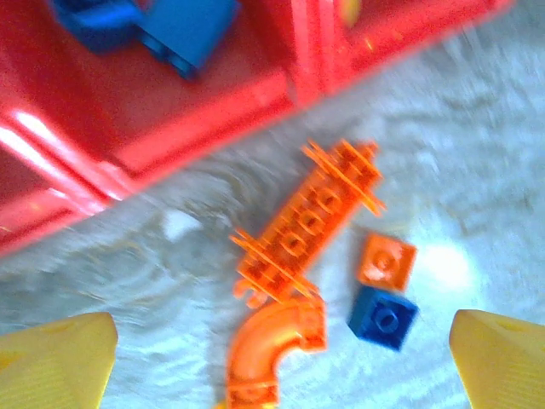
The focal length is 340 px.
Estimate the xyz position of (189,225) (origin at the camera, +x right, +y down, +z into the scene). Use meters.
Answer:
(-0.053, 0.012, 0.204)

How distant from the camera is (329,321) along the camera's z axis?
0.23m

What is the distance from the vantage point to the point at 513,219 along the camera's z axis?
0.779ft

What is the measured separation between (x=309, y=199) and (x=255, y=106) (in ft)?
0.20

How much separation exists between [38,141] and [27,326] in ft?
0.44

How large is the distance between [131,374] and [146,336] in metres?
0.03

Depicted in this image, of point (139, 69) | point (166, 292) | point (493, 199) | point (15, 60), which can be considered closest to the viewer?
point (15, 60)

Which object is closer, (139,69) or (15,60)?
(15,60)

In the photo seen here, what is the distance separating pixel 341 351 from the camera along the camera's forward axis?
22.9cm

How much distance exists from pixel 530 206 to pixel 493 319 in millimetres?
206

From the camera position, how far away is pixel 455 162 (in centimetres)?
22.5

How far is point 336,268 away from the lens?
22.2 centimetres

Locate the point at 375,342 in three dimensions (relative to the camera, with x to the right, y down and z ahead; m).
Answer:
(0.061, 0.085, 0.205)

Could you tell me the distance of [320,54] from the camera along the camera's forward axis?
151 mm

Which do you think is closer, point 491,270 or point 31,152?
point 31,152

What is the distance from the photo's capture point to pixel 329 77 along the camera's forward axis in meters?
0.16

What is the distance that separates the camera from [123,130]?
0.19 m
